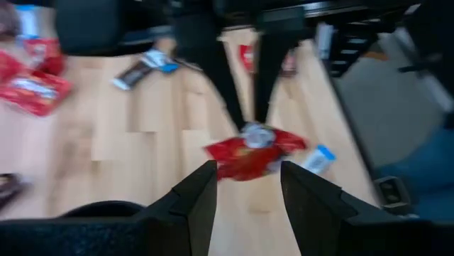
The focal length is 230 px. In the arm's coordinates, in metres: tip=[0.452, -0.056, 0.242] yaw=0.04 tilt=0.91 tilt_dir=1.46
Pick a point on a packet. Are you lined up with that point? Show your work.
Packet: pixel (256, 151)
Spot straight below the gripper: (244, 179)
Offset right in the image ≈ 0.007 m
Offset up in the image ≈ 0.015 m
Image right, in the arm's axes = (cos(yaw), sin(yaw)) = (cos(0.04), sin(0.04)) = (0.999, 0.040)
Image up, in the arm's axes = (-sin(yaw), cos(yaw)) = (-0.040, 0.999)
Move = offset right × image right + offset up × image up = 0.007 × (0.999, 0.040) + 0.015 × (-0.040, 0.999) = (0.006, 0.015) m
New position = tip + move = (0.452, -0.056) + (0.006, 0.015) = (0.458, -0.041) m
Distance to move = √(0.006² + 0.015²) = 0.016 m
Lined up (within 0.02 m)? 0.016 < 0.02, so yes
